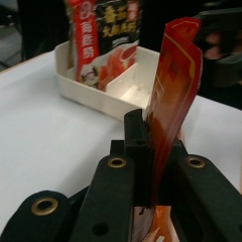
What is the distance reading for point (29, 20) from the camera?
4.481ft

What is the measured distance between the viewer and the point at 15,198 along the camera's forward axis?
0.858ft

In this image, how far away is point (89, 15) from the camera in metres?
0.338

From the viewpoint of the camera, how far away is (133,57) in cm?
43.8

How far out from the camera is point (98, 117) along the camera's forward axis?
0.400m

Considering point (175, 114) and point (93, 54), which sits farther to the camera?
point (93, 54)

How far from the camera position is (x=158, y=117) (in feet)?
0.270

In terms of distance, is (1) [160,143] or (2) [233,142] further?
(2) [233,142]

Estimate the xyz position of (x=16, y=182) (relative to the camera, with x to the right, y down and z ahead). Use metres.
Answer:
(-0.132, 0.079, 0.277)

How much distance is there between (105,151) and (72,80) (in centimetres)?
15.1

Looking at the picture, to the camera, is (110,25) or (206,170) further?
(110,25)

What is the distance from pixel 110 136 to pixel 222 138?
0.685 ft

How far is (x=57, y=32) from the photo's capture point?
4.642ft

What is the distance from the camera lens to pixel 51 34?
1.440 meters

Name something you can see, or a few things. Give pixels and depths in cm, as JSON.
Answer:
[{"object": "upright red top strip", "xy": [171, 86], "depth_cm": 7.4}]

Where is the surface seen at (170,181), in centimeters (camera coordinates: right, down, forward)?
(1.8, 2.3, 8.1)

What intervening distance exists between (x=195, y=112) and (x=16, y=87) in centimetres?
36.7

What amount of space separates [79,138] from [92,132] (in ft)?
0.085
